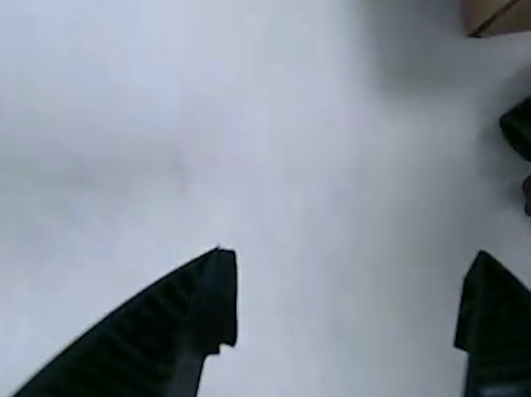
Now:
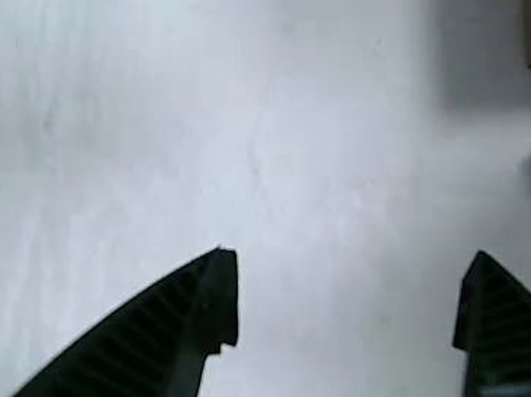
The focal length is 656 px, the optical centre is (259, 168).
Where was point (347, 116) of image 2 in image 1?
[278, 106]
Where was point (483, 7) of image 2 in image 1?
out of view
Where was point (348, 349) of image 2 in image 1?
[300, 358]
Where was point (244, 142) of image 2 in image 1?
[169, 143]
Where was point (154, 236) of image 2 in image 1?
[79, 254]
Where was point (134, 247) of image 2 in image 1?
[58, 267]
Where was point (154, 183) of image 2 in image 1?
[74, 196]
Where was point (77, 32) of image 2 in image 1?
out of view
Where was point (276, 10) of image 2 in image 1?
out of view
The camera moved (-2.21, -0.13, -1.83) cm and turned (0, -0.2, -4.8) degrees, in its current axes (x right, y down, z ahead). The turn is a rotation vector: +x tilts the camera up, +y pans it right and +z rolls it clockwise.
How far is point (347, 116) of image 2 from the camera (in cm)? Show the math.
Same point in image 1: (278, 106)
Lens distortion: small
Without the rotation = (278, 106) rotated by (0, 0.2, 4.8) degrees = (285, 108)
Parallax in x = 285 - 347 = -62 px
Pixels from centre = 285 - 259 = 26 px
Depth = (focal length * move right - pixels from centre * move ahead) / parallax = (656 * (-2.21) - 26 * (-1.83)) / (-62) = (-1449.76 - (-47.58)) / (-62) = -1402.18 / (-62) = 22.6 cm
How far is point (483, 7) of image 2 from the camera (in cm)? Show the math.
Same point in image 1: out of view, so can't triangulate
Depth: about 22.6 cm
